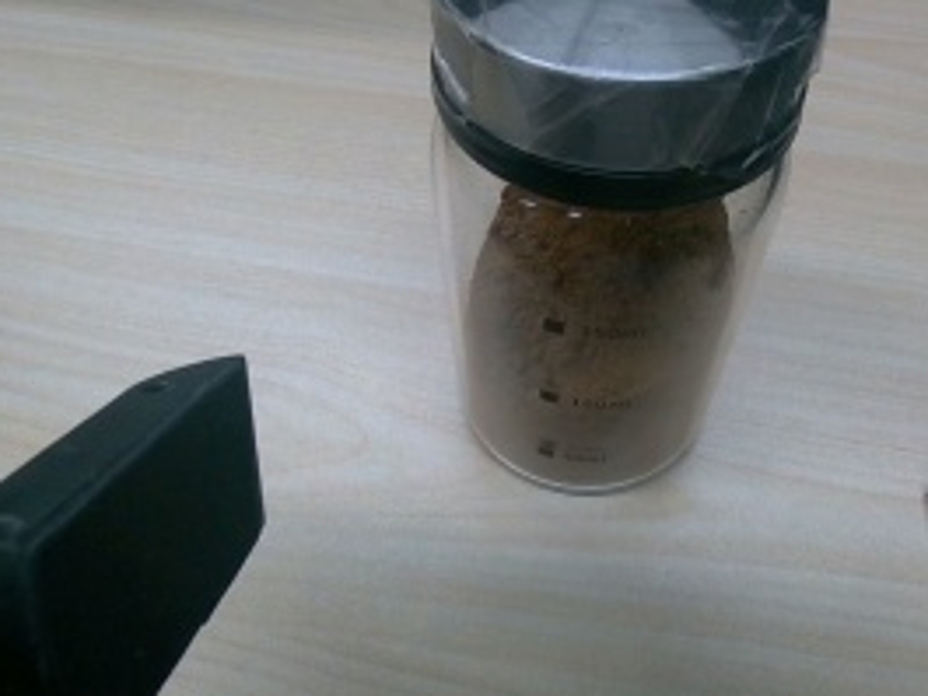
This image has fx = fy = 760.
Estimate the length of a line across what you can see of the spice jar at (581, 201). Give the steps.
True size ≈ 4.7 cm
Edge pixels: (439, 201), (779, 201)
Size in the image = 779 − 439 = 340 px
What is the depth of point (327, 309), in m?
0.179
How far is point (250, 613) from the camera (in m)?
0.136
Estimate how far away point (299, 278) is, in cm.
18.5
